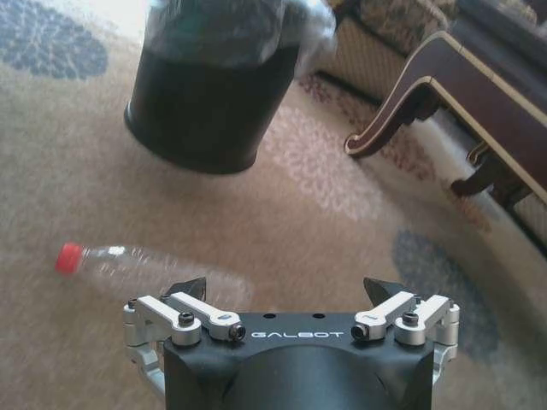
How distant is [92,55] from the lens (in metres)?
0.683

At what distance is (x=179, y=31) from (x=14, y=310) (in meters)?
0.351

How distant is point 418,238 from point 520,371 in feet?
1.282

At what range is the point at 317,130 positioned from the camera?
3.544ft

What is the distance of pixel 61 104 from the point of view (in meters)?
0.551

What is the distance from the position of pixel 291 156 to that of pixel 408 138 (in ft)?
3.246

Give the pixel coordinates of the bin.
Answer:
(206,112)

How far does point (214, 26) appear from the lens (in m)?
0.378

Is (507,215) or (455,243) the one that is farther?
(507,215)

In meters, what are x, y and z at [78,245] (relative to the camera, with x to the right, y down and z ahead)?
(-0.239, 0.048, 0.416)

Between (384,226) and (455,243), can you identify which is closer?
(384,226)

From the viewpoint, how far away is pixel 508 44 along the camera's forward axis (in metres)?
0.722

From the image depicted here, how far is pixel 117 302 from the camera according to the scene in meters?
0.399

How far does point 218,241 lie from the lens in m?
0.547

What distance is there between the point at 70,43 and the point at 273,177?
0.494 m

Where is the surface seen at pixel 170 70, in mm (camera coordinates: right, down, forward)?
(-123, -171, 415)

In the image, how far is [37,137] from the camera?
1.587 feet

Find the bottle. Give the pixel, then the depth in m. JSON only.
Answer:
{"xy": [146, 266], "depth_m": 0.444}

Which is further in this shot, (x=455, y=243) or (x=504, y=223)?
(x=504, y=223)
